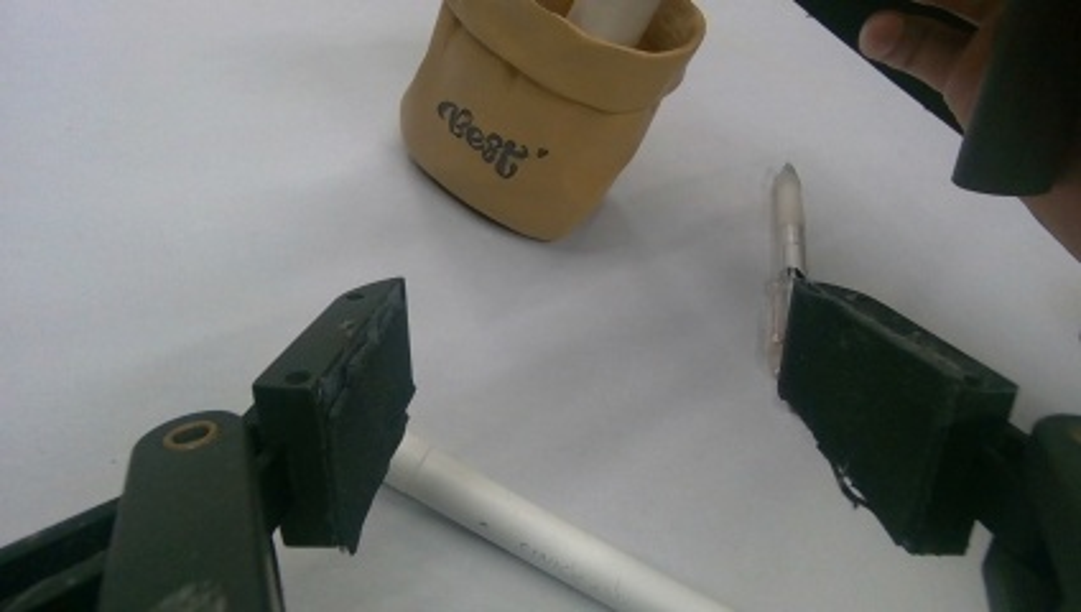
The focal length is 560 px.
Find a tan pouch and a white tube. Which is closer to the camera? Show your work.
Tan pouch: at (531, 100), depth ≈ 15.8 cm
White tube: at (429, 478), depth ≈ 13.1 cm
Comparison: 13.1 < 15.8
Answer: white tube
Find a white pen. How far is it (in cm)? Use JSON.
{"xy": [789, 248], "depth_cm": 23.9}
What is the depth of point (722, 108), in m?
0.31
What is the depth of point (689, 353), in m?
0.19
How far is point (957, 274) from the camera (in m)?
0.29
